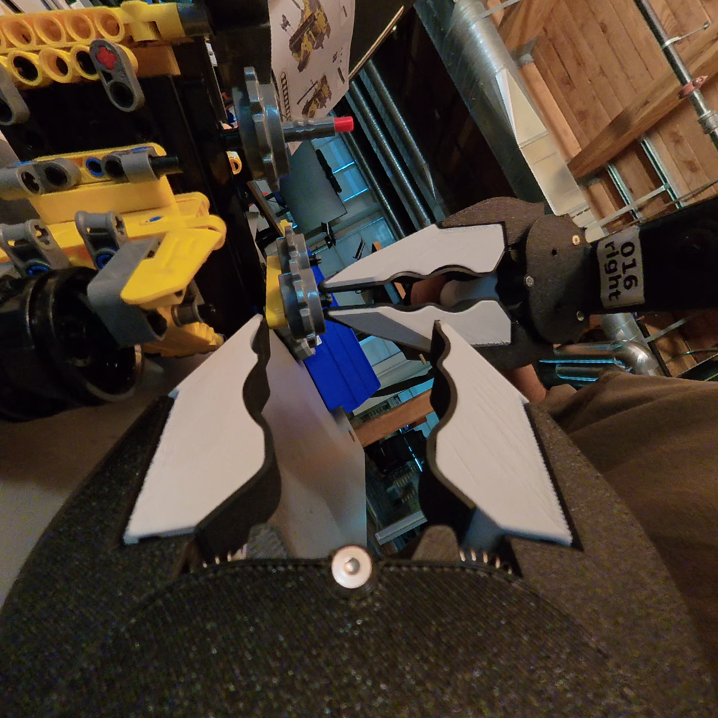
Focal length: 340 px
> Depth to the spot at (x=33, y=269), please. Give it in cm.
8.0
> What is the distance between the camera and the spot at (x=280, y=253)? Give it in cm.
14.7
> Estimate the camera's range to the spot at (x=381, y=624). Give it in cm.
4.6
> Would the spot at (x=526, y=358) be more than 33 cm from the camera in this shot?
No.
